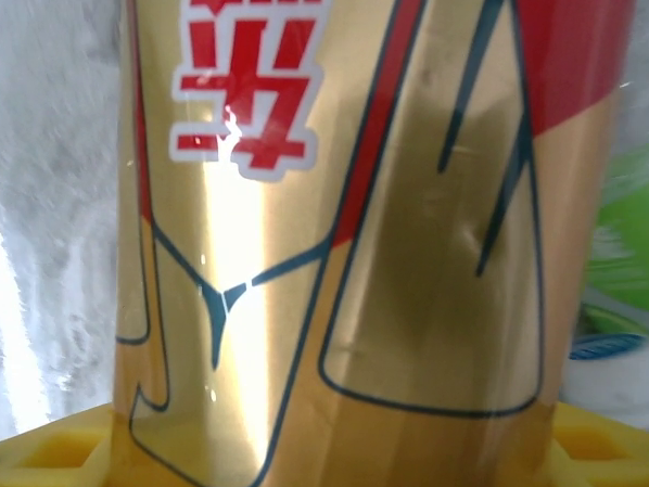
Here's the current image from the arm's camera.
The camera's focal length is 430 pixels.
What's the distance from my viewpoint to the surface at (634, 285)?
12.8 centimeters.

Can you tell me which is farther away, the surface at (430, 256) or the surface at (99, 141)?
The surface at (99, 141).

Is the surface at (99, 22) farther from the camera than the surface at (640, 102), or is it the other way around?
The surface at (640, 102).

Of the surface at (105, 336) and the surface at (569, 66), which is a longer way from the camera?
The surface at (105, 336).

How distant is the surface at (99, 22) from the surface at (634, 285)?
20.7 centimeters.

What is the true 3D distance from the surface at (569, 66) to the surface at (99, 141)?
15.6 centimeters.

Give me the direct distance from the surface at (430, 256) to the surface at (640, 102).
20.5 centimeters.

